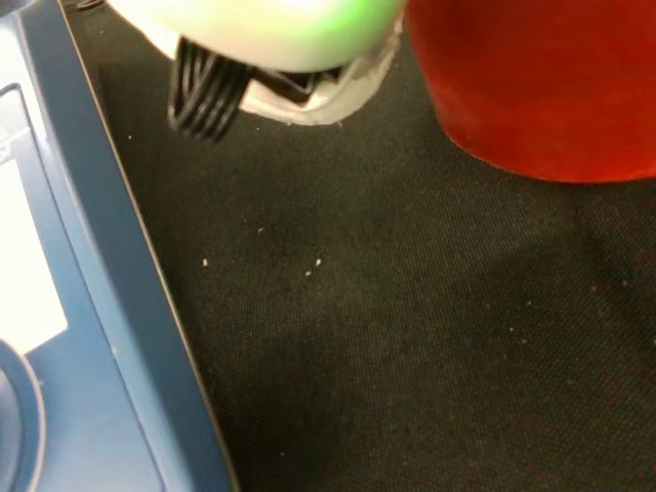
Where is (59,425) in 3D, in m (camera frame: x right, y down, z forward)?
(-0.039, 0.026, 0.092)

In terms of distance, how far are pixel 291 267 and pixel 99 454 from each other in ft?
0.220

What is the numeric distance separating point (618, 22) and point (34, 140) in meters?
0.103

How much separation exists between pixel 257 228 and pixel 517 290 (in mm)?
70

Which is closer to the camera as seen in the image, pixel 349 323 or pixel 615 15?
pixel 615 15

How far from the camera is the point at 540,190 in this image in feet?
0.436

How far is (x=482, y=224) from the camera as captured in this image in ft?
0.435

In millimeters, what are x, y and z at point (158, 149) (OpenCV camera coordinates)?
(-58, -33, 211)

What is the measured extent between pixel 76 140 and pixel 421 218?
0.075 meters

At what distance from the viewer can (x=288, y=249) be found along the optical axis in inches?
5.95

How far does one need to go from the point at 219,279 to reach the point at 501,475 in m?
0.082

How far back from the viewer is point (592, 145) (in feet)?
0.383

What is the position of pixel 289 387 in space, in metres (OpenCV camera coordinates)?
(-0.008, 0.028, 0.123)

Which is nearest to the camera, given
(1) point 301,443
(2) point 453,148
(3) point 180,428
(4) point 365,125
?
(3) point 180,428

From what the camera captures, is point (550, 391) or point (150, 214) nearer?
point (550, 391)

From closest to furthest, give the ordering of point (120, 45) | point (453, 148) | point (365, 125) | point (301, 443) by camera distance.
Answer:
point (301, 443) → point (453, 148) → point (365, 125) → point (120, 45)

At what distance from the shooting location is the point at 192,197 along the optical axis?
7.20 inches

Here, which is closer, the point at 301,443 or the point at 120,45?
the point at 301,443

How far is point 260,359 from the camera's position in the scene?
131 millimetres

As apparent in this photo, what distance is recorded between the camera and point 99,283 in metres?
0.100

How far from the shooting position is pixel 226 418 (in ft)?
0.408

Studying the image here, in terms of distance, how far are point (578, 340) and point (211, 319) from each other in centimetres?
7.9

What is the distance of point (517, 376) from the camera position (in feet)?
0.351
